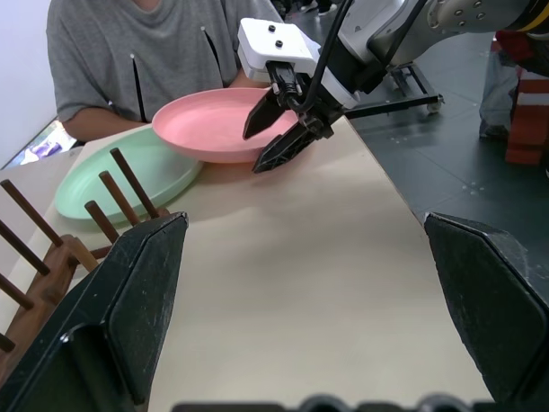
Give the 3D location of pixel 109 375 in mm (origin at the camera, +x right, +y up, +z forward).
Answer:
(-30, -31, 65)

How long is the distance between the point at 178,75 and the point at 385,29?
0.68 metres

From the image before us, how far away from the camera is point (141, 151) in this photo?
50.2cm

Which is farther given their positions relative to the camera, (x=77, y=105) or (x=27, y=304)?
(x=77, y=105)

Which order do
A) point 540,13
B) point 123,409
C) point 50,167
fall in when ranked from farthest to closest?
point 50,167
point 540,13
point 123,409

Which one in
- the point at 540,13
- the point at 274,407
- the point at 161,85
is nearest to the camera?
the point at 274,407

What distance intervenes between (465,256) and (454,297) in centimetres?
1.2

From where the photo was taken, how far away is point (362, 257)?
26.6 centimetres

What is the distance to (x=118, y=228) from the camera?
0.37 meters

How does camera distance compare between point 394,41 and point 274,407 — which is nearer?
point 274,407

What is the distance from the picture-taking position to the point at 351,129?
16.29 inches

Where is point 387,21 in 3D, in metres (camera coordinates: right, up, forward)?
(0.085, 0.138, 0.264)

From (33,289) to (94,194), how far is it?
0.14 meters

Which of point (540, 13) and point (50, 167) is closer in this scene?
point (540, 13)

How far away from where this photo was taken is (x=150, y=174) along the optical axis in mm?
454

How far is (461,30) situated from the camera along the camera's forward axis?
262 mm

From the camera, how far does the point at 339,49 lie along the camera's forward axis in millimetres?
291

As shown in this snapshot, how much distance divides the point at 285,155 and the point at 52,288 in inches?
9.32

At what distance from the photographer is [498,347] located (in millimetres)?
71

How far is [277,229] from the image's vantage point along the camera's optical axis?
31.4 centimetres

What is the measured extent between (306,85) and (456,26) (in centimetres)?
11.6

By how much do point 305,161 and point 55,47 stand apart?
0.72 meters

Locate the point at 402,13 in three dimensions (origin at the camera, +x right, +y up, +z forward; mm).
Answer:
(94, 141, 257)
